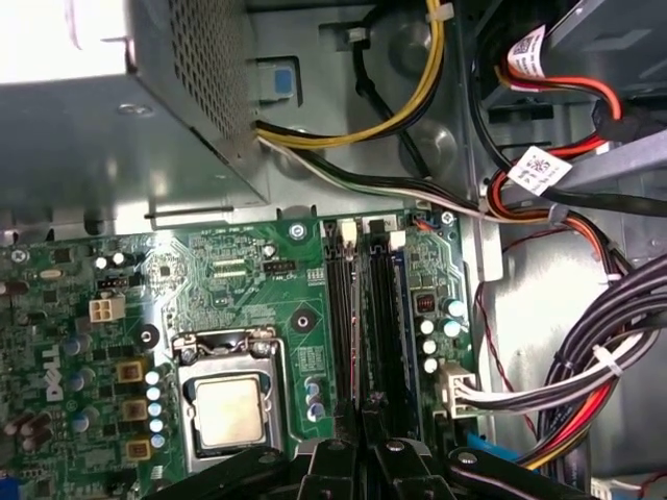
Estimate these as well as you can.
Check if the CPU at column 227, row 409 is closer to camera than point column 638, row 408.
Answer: yes
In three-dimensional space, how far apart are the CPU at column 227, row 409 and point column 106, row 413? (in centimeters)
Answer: Approximately 5.9 cm.
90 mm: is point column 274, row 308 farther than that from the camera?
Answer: yes
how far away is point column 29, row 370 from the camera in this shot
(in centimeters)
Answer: 19.5 cm, roughly.
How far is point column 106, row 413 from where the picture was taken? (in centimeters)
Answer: Close to 19.6 cm.
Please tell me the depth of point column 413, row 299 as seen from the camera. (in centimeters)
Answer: It's roughly 19.2 cm from the lens.
